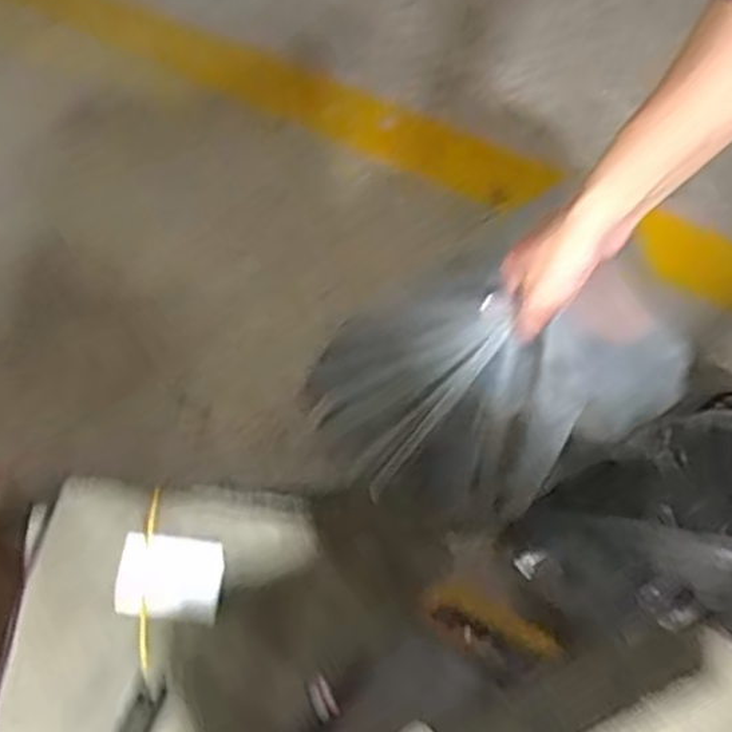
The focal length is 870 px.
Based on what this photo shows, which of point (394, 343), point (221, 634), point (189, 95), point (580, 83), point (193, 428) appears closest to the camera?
point (221, 634)

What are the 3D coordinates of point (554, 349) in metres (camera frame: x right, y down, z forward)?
(0.167, -0.014, 0.776)

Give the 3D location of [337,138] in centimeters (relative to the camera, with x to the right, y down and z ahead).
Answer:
(-4.8, -38.6, 148.5)

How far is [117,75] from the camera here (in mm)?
1675

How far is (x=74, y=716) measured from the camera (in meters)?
0.346

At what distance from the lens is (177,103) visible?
1.652 metres

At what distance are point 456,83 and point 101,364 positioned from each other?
2.493 feet

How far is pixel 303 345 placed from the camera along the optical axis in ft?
4.428

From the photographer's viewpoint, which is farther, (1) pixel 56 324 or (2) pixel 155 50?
(2) pixel 155 50

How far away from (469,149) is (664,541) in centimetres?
76.4

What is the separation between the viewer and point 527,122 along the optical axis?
1.465 meters

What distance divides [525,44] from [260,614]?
1.363m

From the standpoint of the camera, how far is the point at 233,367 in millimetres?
1309

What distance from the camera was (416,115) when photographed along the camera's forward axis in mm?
1486

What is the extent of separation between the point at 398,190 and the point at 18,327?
644 millimetres

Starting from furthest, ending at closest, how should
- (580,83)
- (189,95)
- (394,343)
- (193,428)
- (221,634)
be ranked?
(189,95)
(580,83)
(193,428)
(394,343)
(221,634)

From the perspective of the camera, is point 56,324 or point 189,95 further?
point 189,95

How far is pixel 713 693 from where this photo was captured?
211 millimetres

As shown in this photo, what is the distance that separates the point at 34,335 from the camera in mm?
1348

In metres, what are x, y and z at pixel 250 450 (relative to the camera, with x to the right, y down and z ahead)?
(-0.167, 0.122, 1.257)

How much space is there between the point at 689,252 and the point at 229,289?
0.681 m

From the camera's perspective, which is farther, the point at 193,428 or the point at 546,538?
the point at 193,428

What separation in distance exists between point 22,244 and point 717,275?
1.156 metres
